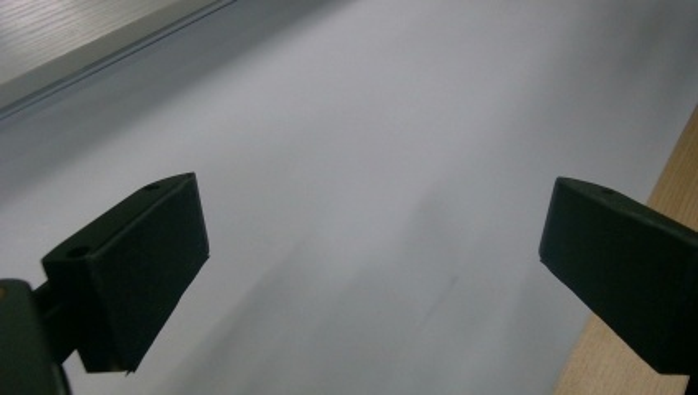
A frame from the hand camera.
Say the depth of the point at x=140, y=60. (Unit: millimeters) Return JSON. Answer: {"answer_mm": 185}
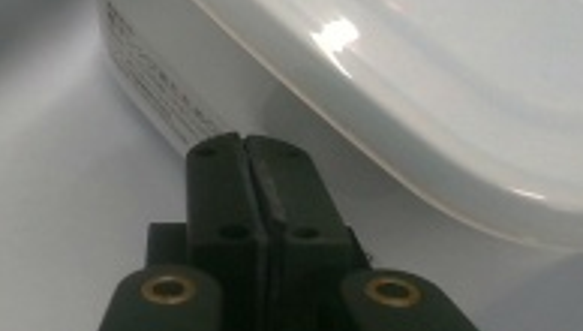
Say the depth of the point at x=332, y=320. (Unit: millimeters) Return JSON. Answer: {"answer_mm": 78}
